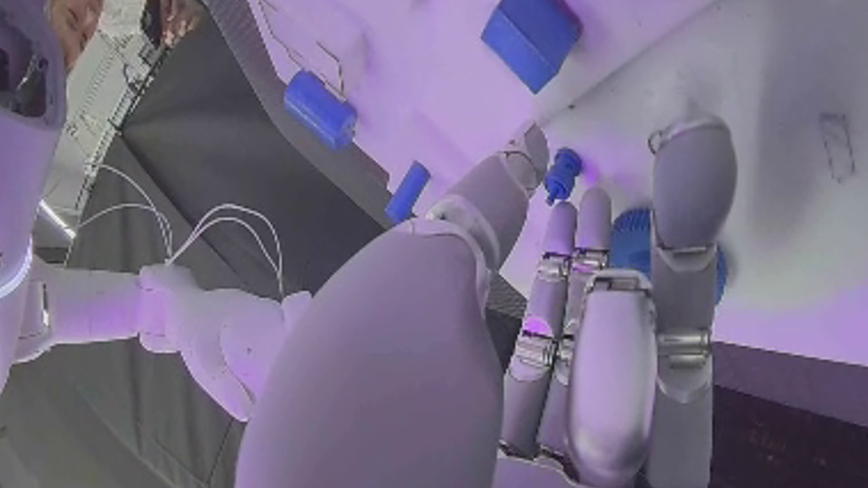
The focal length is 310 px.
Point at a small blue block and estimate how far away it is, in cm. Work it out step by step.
Position in the image: (530, 30)
Opposite edges: (501, 0), (563, 61)
Size in the image = √((563 − 501)² + (61 − 0)²) = 87 px
Actual size ≈ 2.1 cm
Distance from the camera = focal length × actual size / size in the image = 310 × 2.1 / 87 = 7.5 cm
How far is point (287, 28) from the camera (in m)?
0.144
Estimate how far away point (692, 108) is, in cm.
7.6
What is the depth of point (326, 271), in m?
1.106
